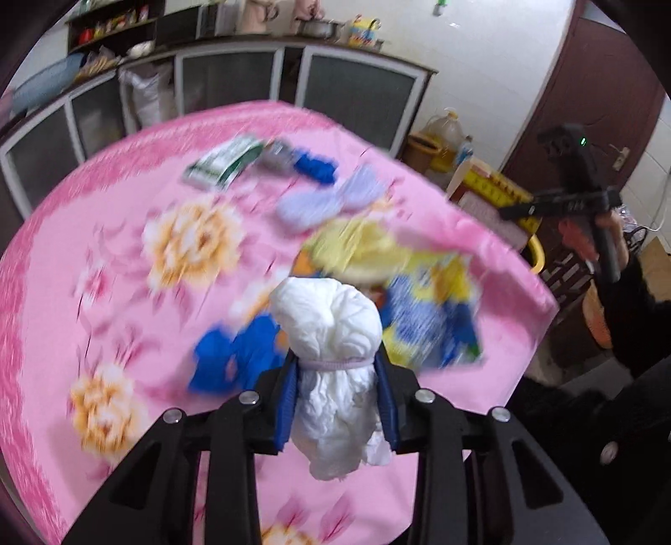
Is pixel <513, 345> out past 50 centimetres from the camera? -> No
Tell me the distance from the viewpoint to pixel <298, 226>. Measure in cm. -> 27.8 centimetres
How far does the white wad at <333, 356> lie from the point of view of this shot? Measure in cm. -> 9.5 centimetres
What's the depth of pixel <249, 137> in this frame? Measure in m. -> 0.367 metres
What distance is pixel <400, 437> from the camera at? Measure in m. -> 0.065 metres
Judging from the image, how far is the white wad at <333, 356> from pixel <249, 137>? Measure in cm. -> 41.4 centimetres
